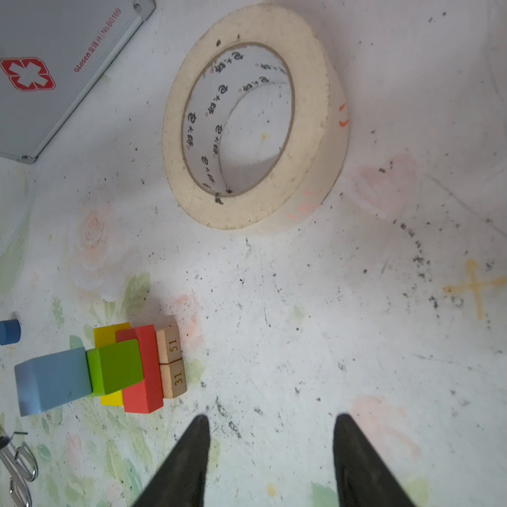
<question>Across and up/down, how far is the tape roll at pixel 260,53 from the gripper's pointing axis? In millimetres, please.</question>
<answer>4 millimetres to the left, 117 millimetres up</answer>
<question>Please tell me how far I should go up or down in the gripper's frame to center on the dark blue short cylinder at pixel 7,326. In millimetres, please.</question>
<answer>142 millimetres down</answer>
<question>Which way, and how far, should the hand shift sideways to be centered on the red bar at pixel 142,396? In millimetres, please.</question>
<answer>95 millimetres to the left</answer>
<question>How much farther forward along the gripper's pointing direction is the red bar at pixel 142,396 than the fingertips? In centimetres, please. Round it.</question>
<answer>around 9 centimetres</answer>
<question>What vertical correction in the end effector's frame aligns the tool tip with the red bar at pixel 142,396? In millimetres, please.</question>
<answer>88 millimetres down</answer>
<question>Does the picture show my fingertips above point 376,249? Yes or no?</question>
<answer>no</answer>
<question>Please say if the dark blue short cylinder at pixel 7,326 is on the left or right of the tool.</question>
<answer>left</answer>
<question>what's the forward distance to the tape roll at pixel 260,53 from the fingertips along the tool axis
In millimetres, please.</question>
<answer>around 133 millimetres</answer>
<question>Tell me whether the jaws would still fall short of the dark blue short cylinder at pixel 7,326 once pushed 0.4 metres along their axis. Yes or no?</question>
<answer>no</answer>
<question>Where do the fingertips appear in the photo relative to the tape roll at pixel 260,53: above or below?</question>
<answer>below</answer>
